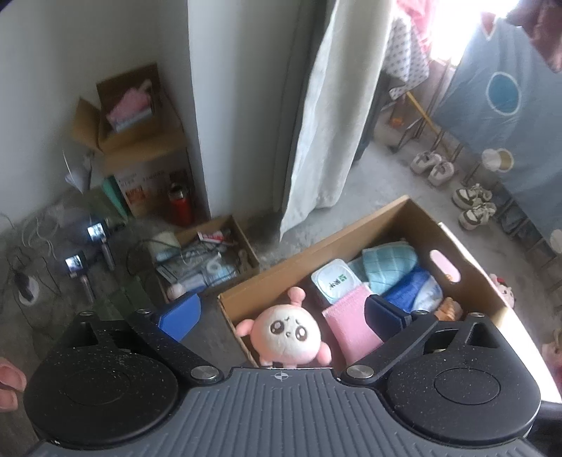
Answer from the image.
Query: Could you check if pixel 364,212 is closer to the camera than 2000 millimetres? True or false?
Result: true
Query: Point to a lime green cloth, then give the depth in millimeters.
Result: no lime green cloth in view
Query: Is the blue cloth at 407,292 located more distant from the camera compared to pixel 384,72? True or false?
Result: false
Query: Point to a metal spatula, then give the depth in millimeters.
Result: can't see any metal spatula
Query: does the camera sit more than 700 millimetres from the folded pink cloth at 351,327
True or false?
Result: false
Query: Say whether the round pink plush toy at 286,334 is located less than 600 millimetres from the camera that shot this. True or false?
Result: true
